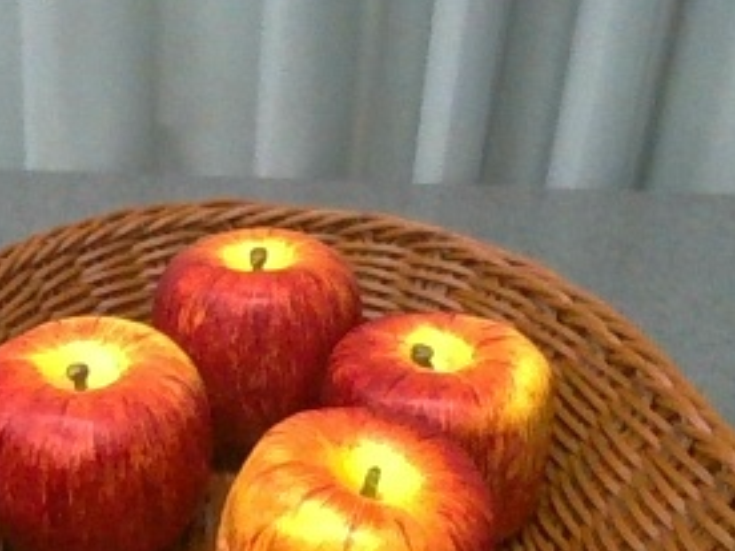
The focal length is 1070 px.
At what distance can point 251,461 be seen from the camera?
26.5cm

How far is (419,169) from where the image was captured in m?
0.686

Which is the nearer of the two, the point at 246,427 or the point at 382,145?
the point at 246,427

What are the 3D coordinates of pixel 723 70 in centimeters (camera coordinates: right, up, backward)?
(21.0, 12.2, -69.9)

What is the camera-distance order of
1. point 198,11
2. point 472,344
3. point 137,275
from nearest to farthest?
point 472,344 < point 137,275 < point 198,11

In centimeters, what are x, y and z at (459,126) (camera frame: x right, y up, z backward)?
(5.3, 8.9, -67.2)

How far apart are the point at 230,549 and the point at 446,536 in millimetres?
52

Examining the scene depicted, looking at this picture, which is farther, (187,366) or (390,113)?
(390,113)

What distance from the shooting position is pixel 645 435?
1.053 feet

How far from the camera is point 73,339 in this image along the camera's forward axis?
29.6cm

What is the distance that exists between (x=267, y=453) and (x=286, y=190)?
0.401 metres

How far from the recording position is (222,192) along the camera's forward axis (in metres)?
0.637

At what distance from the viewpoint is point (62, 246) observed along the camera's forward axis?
1.261 feet

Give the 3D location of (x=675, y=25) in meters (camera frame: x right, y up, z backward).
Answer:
(0.181, 0.149, -0.693)

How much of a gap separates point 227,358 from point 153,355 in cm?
3.6

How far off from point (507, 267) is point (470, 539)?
0.158 metres

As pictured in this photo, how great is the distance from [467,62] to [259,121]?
126 millimetres

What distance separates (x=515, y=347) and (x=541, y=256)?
0.264 m

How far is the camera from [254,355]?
32.6cm

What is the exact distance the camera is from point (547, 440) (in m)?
0.318

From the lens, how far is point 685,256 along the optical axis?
0.602 meters

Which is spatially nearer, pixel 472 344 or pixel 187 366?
pixel 187 366

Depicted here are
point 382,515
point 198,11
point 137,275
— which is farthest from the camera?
point 198,11
